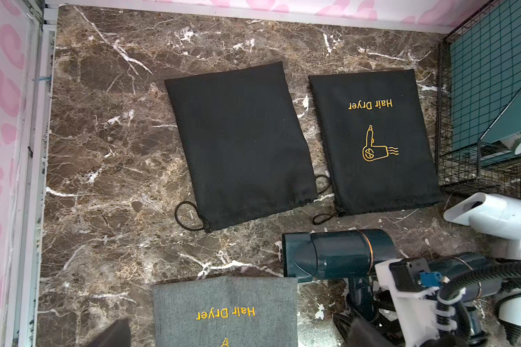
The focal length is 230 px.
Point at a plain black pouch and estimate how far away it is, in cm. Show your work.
Location: (243, 142)
Opposite edges: (225, 72), (248, 220)
Span in pixels = √((248 - 225)² + (220 - 72)²) = 150 px
Physical span ≈ 23.8 cm
Distance from the camera = focal length × physical span / span in pixels = 230 × 23.8 / 150 = 36.5 cm
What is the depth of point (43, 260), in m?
0.324
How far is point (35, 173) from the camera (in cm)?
35.4
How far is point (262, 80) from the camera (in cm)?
39.4
